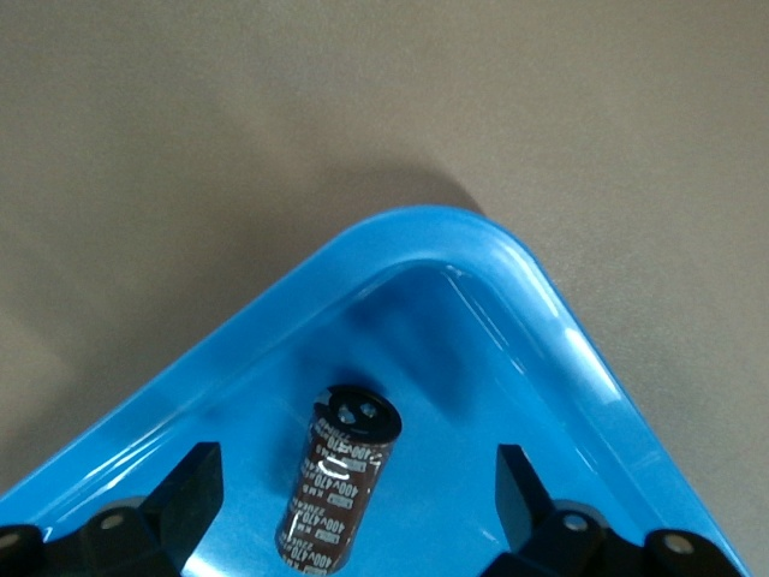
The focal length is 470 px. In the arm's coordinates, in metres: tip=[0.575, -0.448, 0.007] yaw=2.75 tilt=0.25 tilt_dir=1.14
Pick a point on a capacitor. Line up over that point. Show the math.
Capacitor: pixel (339, 475)
Spot straight below the gripper: (359, 469)
Error right in the image ~ -0.005 m
Error up in the image ~ 0.012 m
Image right, in the arm's axes = (cos(yaw), sin(yaw)) = (cos(2.75), sin(2.75)) = (-0.924, 0.382)
Image up, in the arm's axes = (-sin(yaw), cos(yaw)) = (-0.382, -0.924)
Move = error right * image right + error up * image up = -0.005 * (-0.924, 0.382) + 0.012 * (-0.382, -0.924) = (0.000, -0.013) m
New position = tip + move = (0.575, -0.448) + (0.000, -0.013) = (0.575, -0.461) m
Length of the move = sqrt(0.000**2 + (-0.013)**2) = 0.013 m
Lined up before the move (within 0.02 m)? 0.013 < 0.02, so yes
